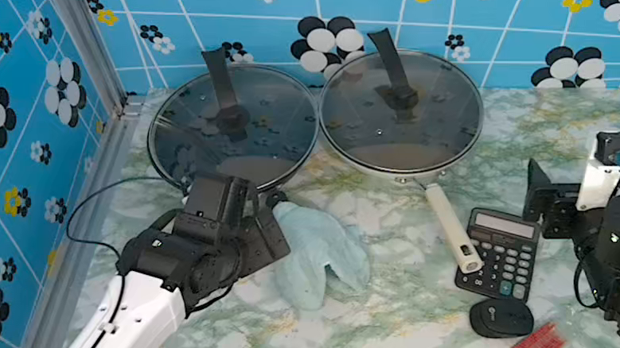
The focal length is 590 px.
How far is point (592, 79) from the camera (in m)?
1.231
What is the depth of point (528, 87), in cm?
124.3
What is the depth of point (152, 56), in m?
1.187
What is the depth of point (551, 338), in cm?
89.7
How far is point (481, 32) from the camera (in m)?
1.145
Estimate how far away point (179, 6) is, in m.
1.095
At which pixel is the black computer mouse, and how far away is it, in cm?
(488, 319), 89.5 cm
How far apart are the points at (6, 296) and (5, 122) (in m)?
0.267
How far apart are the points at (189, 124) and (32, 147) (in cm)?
30.9
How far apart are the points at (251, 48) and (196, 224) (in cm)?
62.6
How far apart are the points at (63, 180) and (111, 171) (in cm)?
8.8
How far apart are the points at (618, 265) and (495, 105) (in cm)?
70.4
